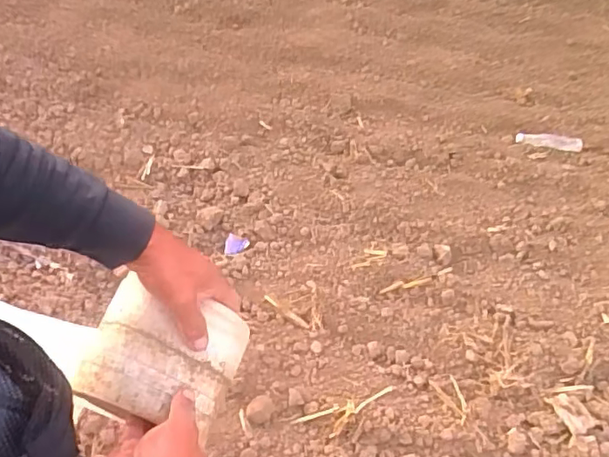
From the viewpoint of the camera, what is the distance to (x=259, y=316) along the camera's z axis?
171.7cm

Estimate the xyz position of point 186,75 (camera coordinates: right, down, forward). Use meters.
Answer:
(-0.505, -0.652, 2.393)

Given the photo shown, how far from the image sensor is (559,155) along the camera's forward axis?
2091 mm

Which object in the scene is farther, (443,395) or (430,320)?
(430,320)

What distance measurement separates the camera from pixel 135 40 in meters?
2.73

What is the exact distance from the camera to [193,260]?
0.55m

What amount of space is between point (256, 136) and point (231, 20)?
783 mm

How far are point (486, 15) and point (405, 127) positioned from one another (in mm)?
809

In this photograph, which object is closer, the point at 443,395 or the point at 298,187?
the point at 443,395

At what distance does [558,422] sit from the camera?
4.797 feet

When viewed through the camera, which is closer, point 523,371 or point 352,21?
point 523,371

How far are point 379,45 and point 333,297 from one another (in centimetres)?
127.1

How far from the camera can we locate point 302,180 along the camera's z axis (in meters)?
2.04

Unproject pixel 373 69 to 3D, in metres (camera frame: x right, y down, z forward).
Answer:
(0.292, -0.674, 2.378)

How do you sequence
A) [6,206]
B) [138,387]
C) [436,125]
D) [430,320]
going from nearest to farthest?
[6,206] < [138,387] < [430,320] < [436,125]

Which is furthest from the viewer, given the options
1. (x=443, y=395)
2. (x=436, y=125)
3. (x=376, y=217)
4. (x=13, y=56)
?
(x=13, y=56)

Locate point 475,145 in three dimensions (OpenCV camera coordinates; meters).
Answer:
(0.642, -0.313, 2.110)

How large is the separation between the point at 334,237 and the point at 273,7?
1393 mm

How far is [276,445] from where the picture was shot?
142.2cm

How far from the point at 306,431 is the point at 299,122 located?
3.974 feet

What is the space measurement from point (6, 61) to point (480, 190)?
213.9 cm

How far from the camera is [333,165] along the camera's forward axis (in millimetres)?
2077

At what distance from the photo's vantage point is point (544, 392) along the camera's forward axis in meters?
1.52
